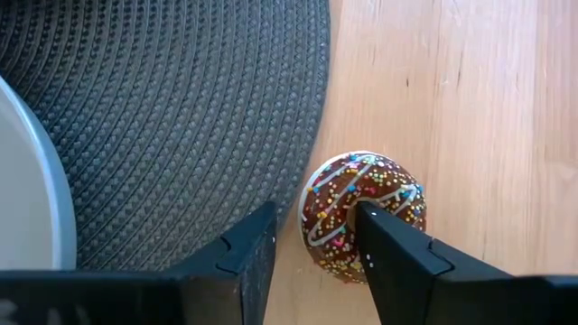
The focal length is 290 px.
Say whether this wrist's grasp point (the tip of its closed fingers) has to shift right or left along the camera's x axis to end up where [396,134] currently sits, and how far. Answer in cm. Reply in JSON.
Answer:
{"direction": "right", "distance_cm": 3.6}

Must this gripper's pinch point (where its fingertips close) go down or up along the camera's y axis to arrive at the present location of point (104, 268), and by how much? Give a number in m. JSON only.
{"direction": "down", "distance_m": 0.020}

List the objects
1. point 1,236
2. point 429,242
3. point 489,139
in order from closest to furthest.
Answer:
point 429,242, point 1,236, point 489,139

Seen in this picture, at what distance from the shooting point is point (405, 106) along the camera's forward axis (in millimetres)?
130

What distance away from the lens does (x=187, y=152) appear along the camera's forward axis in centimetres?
11.9

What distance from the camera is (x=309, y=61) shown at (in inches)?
5.09

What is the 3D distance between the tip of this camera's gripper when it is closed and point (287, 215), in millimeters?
15

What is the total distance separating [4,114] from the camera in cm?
11.3

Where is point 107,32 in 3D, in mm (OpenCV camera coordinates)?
(-79, -57, 124)

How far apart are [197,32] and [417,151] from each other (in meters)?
0.11

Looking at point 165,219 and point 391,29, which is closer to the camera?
point 165,219

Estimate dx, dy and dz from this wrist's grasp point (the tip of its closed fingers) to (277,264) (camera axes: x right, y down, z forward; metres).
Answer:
(-0.016, 0.020, 0.006)

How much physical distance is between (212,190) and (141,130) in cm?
3.9

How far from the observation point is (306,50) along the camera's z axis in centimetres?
13.0

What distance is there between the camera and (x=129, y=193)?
0.377ft

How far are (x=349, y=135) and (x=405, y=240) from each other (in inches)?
2.42

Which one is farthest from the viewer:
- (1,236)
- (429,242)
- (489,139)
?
(489,139)

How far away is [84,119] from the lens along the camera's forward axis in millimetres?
118

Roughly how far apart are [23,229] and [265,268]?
0.10 meters

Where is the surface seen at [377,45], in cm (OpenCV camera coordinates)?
(3.9, -5.5, 13.4)

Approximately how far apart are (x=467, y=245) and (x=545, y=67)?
0.10 m

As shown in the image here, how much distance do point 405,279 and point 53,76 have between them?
150mm

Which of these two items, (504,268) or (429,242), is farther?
(504,268)

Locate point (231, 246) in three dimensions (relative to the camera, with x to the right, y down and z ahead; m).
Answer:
(-0.014, 0.019, 0.069)

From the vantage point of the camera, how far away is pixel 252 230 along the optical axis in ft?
0.26

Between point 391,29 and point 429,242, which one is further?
point 391,29

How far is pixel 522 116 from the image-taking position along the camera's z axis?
134 millimetres
